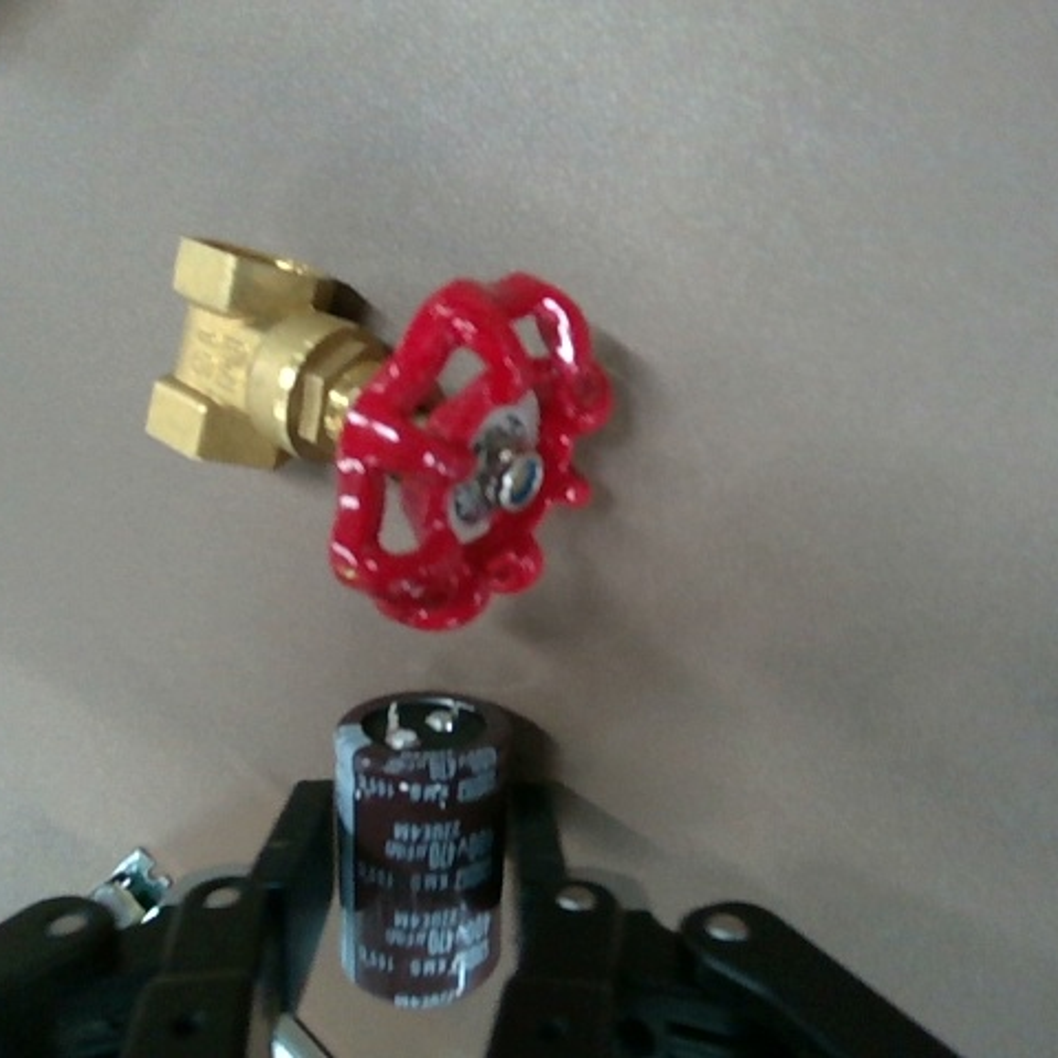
far object the dark brown cylindrical capacitor vs the red handwheel: dark brown cylindrical capacitor
estimated width of the red handwheel (cm): 5
